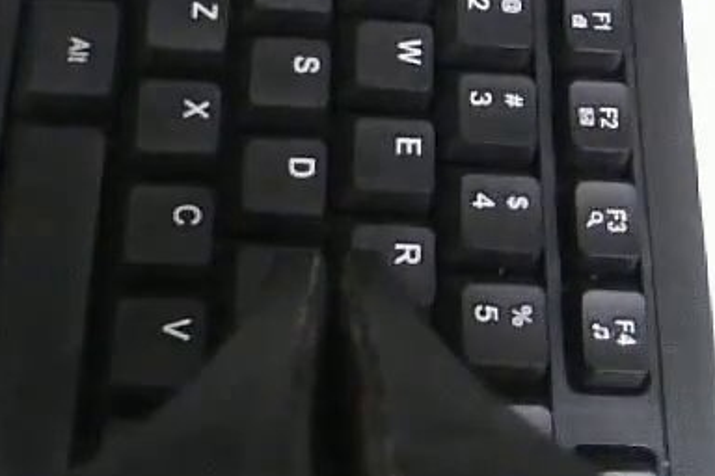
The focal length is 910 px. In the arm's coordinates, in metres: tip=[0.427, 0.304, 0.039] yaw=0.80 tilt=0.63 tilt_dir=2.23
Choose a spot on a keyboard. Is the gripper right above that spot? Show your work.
Keyboard: pixel (256, 21)
Going straight down, the gripper lands at: (304, 364)
Gap right in the image ≈ -0.009 m
Gap up in the image ≈ 0.061 m
Image right, in the arm's axes = (cos(yaw), sin(yaw)) = (cos(0.80), sin(0.80)) = (0.697, 0.717)
Image up, in the arm's axes = (-sin(yaw), cos(yaw)) = (-0.717, 0.697)
Move = gap right × image right + gap up × image up = -0.009 × (0.697, 0.717) + 0.061 × (-0.717, 0.697) = (-0.050, 0.036) m
New position = tip + move = (0.427, 0.304) + (-0.050, 0.036) = (0.377, 0.340) m
Distance to move = √((-0.050)² + 0.036²) = 0.062 m
Lined up (within 0.02 m)? 0.062 ≥ 0.02, so no
